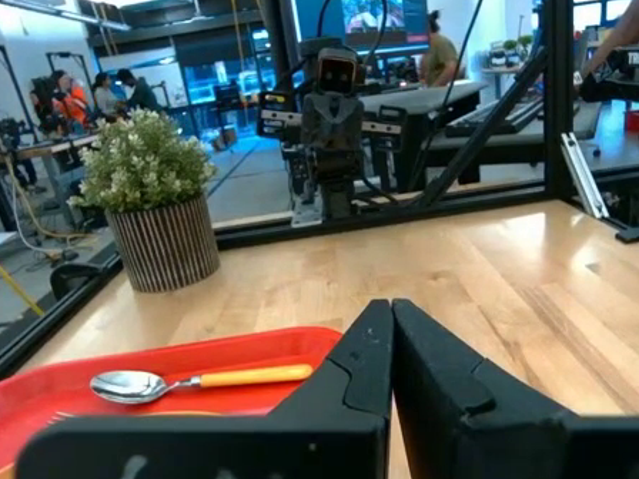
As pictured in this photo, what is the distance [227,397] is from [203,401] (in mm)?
21

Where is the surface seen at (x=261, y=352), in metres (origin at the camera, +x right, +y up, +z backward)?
(-0.054, -0.108, -0.443)

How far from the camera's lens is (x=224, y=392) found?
0.405 meters

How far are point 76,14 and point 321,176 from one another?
5.687 meters

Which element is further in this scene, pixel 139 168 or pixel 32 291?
pixel 32 291

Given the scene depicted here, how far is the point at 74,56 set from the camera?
5.326 m

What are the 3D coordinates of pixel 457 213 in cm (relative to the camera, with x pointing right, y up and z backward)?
(23.1, 4.4, -76.0)

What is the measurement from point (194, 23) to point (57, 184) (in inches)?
91.71

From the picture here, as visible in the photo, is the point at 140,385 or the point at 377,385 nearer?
the point at 377,385

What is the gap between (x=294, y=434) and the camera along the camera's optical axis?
0.115 feet

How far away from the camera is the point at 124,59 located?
17.749ft

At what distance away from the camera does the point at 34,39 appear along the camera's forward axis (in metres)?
5.175

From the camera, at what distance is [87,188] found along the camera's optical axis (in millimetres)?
614

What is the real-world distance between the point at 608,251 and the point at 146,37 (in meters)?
5.839

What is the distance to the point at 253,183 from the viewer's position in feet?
16.699

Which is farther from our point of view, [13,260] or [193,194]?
[13,260]

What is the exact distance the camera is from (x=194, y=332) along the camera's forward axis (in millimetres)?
522

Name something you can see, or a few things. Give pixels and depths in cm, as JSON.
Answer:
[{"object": "spoon", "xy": [197, 382], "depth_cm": 40.9}]
